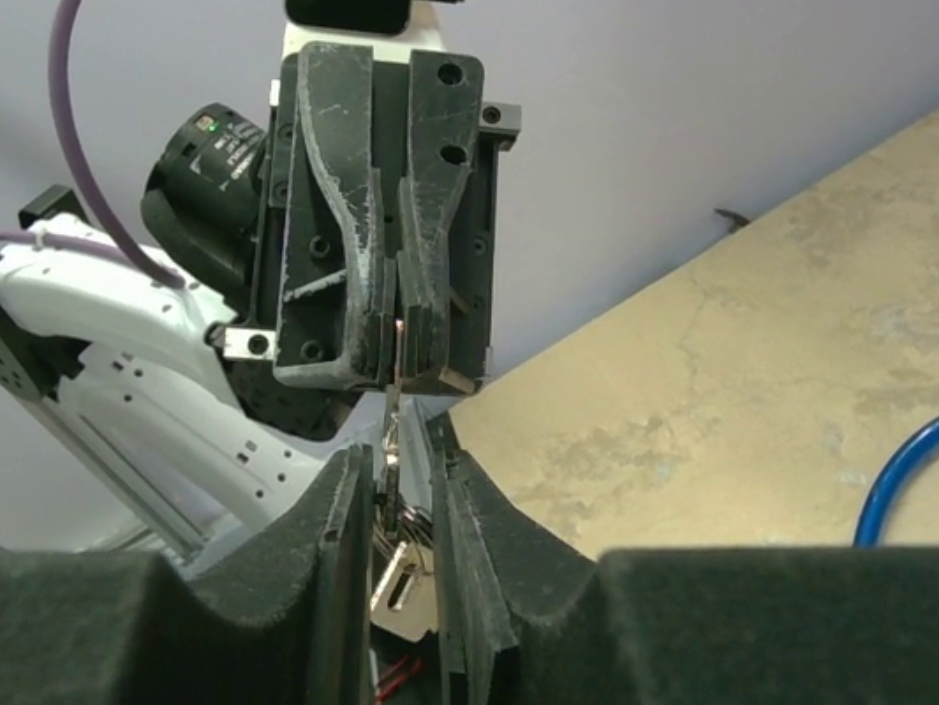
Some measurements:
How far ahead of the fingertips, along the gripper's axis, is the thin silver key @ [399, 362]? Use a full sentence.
Along the tool axis, the thin silver key @ [399, 362] sits beyond the tool tip by 0.008m.
